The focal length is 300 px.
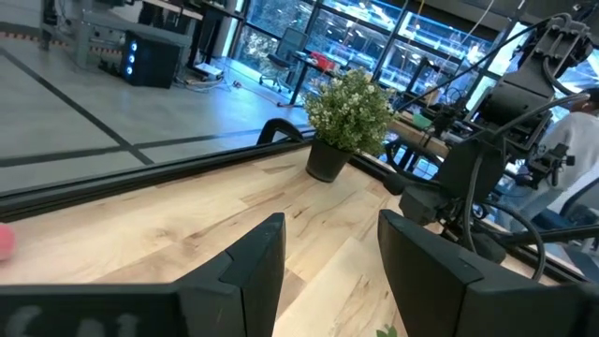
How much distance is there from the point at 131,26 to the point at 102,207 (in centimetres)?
323.6

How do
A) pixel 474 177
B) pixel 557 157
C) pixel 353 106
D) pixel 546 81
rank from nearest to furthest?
pixel 474 177 < pixel 546 81 < pixel 353 106 < pixel 557 157

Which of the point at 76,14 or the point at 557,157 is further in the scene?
the point at 76,14

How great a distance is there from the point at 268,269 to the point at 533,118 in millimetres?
396

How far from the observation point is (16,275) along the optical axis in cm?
22.8

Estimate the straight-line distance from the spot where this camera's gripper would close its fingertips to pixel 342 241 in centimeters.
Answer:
35.5

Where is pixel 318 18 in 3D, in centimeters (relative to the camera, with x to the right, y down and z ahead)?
(23.0, -220.5, 433.9)

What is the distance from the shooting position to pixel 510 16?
344.2 centimetres

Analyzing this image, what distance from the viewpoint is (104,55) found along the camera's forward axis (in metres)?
2.94

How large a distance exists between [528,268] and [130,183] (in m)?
0.78

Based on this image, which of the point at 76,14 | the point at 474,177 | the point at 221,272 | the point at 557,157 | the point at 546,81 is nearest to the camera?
the point at 221,272

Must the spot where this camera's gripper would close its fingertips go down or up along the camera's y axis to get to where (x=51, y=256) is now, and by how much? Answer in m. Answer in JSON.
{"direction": "down", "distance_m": 0.052}

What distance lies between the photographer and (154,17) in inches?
123.83

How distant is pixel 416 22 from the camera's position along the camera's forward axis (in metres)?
3.84

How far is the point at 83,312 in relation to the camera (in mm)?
36

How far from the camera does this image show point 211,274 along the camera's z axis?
6.2 cm

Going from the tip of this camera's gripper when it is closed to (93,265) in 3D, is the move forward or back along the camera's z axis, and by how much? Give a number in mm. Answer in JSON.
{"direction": "forward", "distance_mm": 149}

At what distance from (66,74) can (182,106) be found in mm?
970

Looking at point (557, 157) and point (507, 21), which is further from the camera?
point (507, 21)

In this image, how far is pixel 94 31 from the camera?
9.116 feet

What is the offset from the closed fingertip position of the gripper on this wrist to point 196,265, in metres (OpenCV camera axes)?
(-0.117, 0.075, 0.195)

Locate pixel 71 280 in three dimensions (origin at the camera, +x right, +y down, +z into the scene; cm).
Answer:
(-18.5, 8.7, 24.0)

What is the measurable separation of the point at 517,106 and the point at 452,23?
4060 mm

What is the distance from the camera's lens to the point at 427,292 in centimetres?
7.2

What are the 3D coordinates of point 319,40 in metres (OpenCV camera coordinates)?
(0.246, -1.905, 4.401)

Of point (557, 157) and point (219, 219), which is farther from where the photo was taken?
point (557, 157)

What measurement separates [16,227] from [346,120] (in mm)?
461
